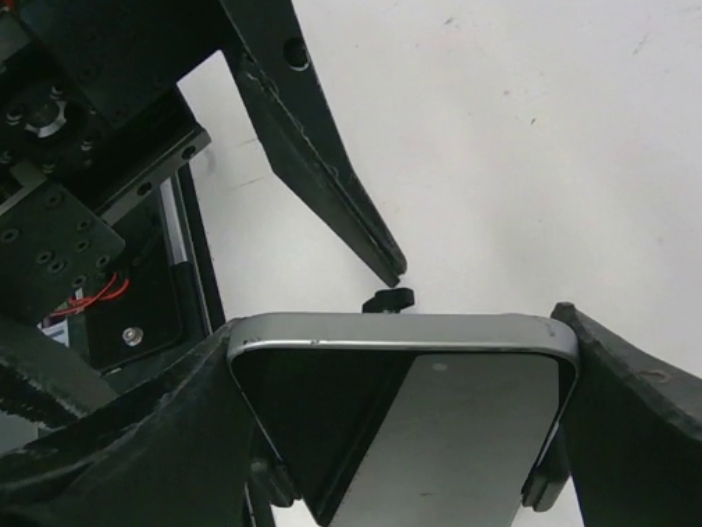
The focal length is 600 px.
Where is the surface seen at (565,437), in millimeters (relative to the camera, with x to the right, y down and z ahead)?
(48, 39, 133)

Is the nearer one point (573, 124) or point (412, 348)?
point (412, 348)

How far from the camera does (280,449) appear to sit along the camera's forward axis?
144 millimetres

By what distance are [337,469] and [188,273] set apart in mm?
343

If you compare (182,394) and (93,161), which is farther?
(93,161)

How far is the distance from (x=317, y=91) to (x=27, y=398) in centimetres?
11.3

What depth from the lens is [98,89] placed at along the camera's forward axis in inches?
6.42

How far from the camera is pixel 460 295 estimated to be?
417 millimetres

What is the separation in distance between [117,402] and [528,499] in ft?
0.376

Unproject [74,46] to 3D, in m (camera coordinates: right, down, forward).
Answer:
(-0.068, -0.053, 0.150)

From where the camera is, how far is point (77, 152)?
0.632ft

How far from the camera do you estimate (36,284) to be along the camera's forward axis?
7.67 inches

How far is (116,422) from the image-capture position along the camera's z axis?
0.085m

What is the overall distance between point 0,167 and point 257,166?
326 mm

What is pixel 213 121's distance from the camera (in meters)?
0.529

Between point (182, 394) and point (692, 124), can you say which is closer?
point (182, 394)

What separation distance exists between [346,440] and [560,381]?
0.165 ft

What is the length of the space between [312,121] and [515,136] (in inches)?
12.57

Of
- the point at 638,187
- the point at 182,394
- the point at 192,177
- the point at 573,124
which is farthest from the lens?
the point at 192,177

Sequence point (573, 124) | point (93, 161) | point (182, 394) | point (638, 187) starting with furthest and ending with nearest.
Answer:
point (573, 124)
point (638, 187)
point (93, 161)
point (182, 394)

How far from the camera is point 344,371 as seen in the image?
0.390ft

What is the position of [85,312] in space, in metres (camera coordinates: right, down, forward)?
(-0.200, 0.036, 0.468)

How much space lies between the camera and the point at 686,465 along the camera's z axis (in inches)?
2.94
